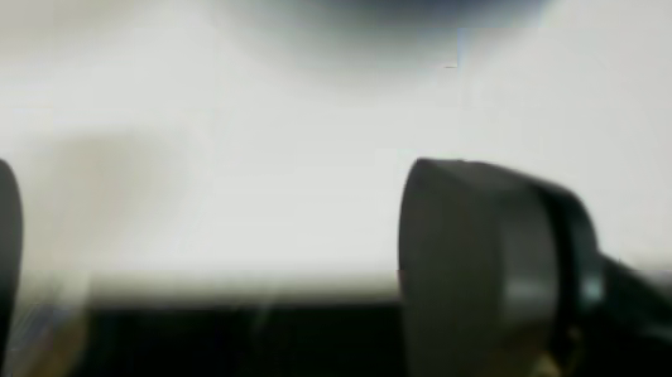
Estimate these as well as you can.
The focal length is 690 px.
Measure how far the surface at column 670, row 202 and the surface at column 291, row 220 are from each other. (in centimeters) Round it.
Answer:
About 10 centimeters, straight-line.
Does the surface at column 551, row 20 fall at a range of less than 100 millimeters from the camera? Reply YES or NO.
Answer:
NO
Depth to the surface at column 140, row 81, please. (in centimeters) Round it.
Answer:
Around 20 centimeters.
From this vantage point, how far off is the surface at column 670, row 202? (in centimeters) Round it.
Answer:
The surface at column 670, row 202 sits about 18 centimeters away.
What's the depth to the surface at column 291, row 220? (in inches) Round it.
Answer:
Roughly 8 inches from the viewpoint.
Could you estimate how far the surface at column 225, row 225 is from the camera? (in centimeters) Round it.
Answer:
Around 21 centimeters.
